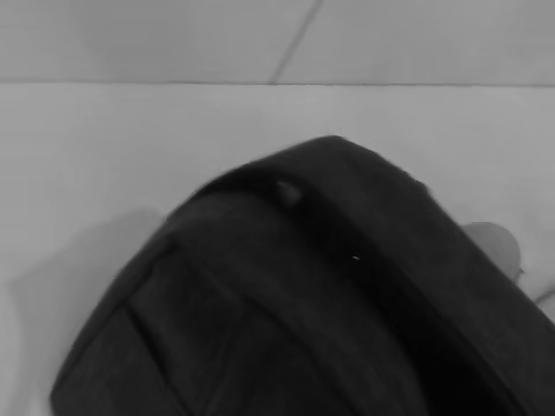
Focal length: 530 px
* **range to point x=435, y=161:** 51.1 cm.
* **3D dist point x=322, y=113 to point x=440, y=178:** 13.0 cm.
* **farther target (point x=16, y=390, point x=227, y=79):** Point x=227, y=79.
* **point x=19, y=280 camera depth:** 29.0 cm.
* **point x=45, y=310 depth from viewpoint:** 28.9 cm.
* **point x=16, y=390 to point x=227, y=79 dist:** 27.3 cm.
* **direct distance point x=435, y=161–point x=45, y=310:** 37.1 cm.
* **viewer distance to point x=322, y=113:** 47.3 cm.
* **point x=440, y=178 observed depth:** 50.1 cm.
